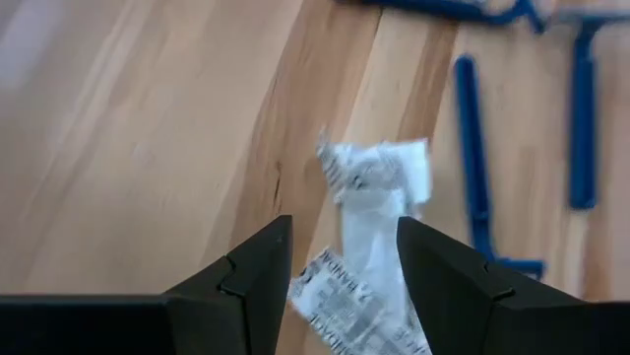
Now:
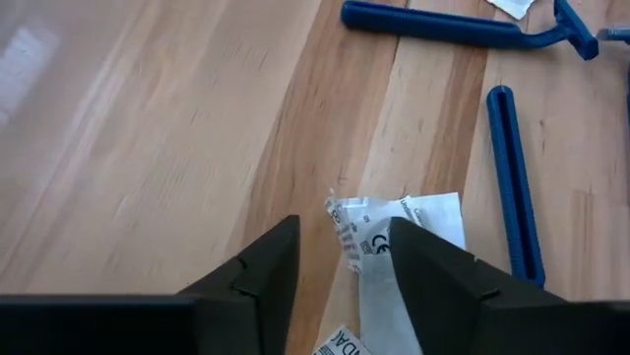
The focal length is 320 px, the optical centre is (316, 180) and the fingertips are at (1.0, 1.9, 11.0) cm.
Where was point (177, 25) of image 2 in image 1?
out of view
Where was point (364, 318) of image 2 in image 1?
[346, 239]
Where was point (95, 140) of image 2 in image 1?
[112, 90]
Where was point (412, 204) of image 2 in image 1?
[388, 151]
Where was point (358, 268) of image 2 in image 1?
[342, 199]
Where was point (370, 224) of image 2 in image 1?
[352, 166]
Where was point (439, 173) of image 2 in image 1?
[412, 124]
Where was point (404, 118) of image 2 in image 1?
[384, 79]
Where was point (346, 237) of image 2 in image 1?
[331, 174]
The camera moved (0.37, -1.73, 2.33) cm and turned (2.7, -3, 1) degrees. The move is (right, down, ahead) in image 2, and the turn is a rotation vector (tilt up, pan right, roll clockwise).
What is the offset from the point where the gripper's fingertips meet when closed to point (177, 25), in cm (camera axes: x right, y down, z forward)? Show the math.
In image 1: out of view, so can't triangulate
Depth ≈ 15.3 cm
Right of the camera = (x - centre x) · depth / focal length = (177 - 316) · 15.3 / 320 = -6.6 cm
Down from the camera = (y - centre y) · depth / focal length = (25 - 180) · 15.3 / 320 = -7.4 cm
Offset = (right, down, depth) - fingertips = (-6.6, -7.4, 15.3) - (1.0, 1.9, 11.0) = (-7.6, -9.3, 4.3) cm
Between the fingers? no
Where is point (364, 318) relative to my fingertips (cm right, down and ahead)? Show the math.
In image 1: (346, 239)
Lens distortion: small
Corrected for the turn = (346, 239) rotated by (-2.7, 3, -1) degrees = (365, 254)
Shift in y = 254 - 318 = -64 px
Pixels from centre = 254 - 180 = 74 px
Depth = (focal length · move down - pixels from centre · move ahead) / shift = (320 · (-1.73) - 74 · 2.33) / (-64) = (-553.6 - 172.42) / (-64) = -726.02 / (-64) = 11.3 cm
Right of the camera = (x - centre x) · depth / focal length = (364 - 316) · 11.3 / 320 = 1.7 cm
Down from the camera = (y - centre y) · depth / focal length = (318 - 180) · 11.3 / 320 = 4.9 cm
Offset = (right, down, depth) - fingertips = (1.7, 4.9, 11.3) - (1.0, 1.9, 11.0) = (0.7, 3.0, 0.3) cm
Between the fingers? no
